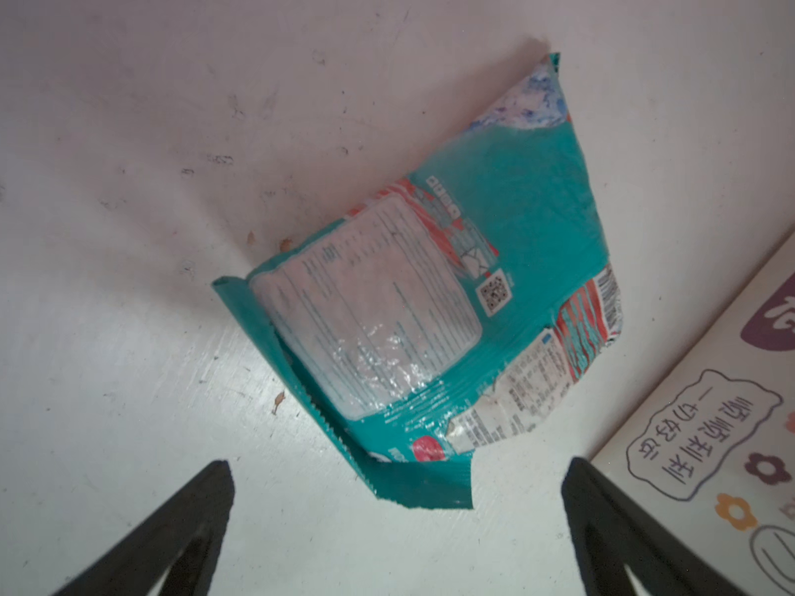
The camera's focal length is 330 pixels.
Prompt: From the tips of the fingers, how far is it to the teal pouch? I need it in mm.
Response: 37

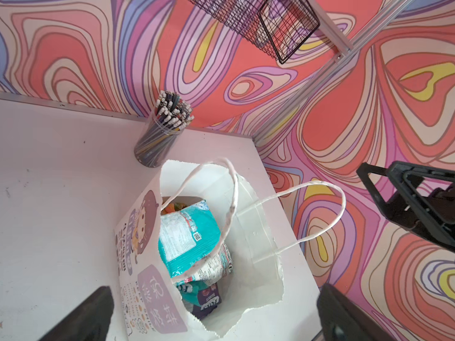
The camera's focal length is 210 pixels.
Prompt: From the tips of the fingers, how far is it to the teal pouch at pixel (190, 231)? I need it in mm.
Response: 216

